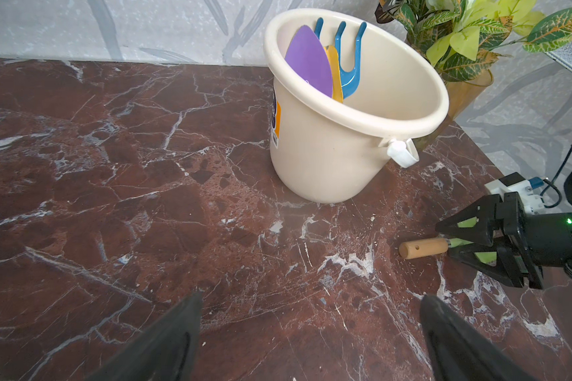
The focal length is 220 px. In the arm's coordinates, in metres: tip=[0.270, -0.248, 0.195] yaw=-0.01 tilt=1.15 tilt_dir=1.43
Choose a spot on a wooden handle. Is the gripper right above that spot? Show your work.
Wooden handle: pixel (424, 247)
Spot straight below the gripper: (261, 342)
Offset right in the image ≈ 0.221 m
Offset up in the image ≈ 0.110 m
Image right, in the arm's axes = (cos(yaw), sin(yaw)) = (cos(-0.01), sin(-0.01)) = (1.000, -0.010)
Image up, in the arm's axes = (-sin(yaw), cos(yaw)) = (0.010, 1.000)
Move = offset right × image right + offset up × image up = 0.221 × (1.000, -0.010) + 0.110 × (0.010, 1.000) = (0.222, 0.108) m
Target = tip + move = (0.270, -0.248) + (0.222, 0.108) = (0.492, -0.140) m
Length of the move = √(0.222² + 0.108²) = 0.247 m
Lined up (within 0.02 m)? 0.247 ≥ 0.02, so no
